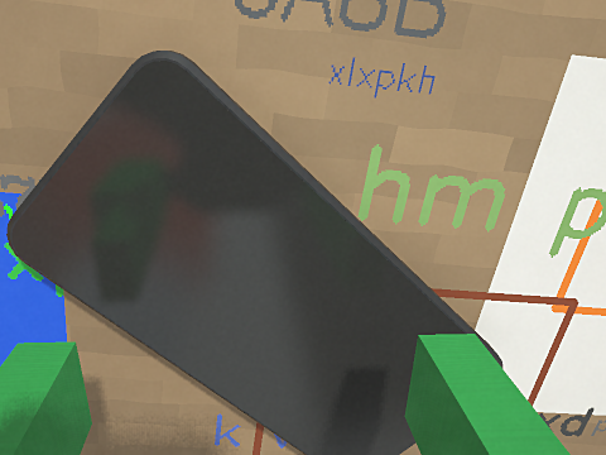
By how much, and which way, is the spot at pixel x=489, y=65 off to the side of the gripper in inches?
2.3 inches to the right.
By how much, and which way, is the spot at pixel x=190, y=172 off to the side of the gripper in inches?
0.5 inches to the left.
The phone @ x=232, y=263: how far above or below the gripper axis, as the wrist camera sees it in inches?
0.6 inches up.
